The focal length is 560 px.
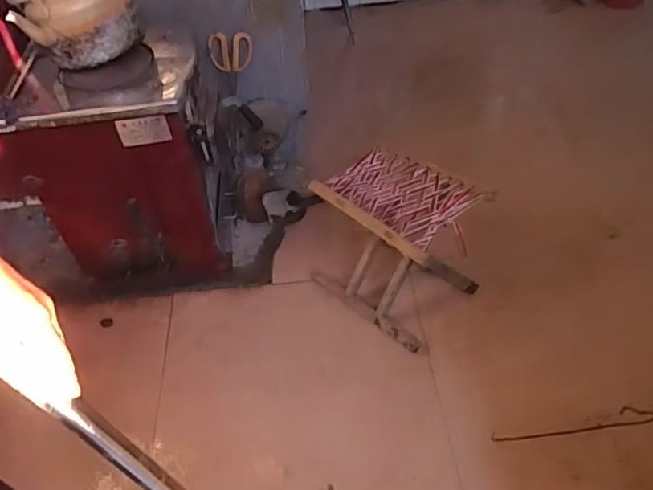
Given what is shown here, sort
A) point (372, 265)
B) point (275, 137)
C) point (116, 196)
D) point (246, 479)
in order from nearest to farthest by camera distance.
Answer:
point (246, 479) → point (116, 196) → point (372, 265) → point (275, 137)

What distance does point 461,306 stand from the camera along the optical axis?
54.48 inches

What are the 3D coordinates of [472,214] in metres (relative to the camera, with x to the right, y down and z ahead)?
(0.405, -0.086, 1.568)

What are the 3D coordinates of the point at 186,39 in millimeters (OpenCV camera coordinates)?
(-329, -483, 1311)

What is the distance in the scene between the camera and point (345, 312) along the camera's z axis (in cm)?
136.0

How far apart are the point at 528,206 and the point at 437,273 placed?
1.240 ft

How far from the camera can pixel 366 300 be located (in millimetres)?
1363

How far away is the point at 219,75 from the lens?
1523 mm

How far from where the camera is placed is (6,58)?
3.866ft

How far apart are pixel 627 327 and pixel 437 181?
21.93 inches

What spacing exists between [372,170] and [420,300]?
35.3 cm

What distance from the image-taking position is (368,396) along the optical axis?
120.9 centimetres

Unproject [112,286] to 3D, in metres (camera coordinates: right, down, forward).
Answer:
(-0.548, 0.106, 1.423)

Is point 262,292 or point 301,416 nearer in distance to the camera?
point 301,416

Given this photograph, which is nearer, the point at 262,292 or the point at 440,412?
the point at 440,412

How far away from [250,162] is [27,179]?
617 mm

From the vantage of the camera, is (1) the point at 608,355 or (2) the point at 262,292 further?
(2) the point at 262,292

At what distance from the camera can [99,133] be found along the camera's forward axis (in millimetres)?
1122

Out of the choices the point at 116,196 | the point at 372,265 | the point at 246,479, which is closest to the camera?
the point at 246,479

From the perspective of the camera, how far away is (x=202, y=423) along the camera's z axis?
1192 millimetres

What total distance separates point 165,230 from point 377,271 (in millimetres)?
521

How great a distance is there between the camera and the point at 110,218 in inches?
50.69

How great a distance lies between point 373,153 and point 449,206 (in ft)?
0.77
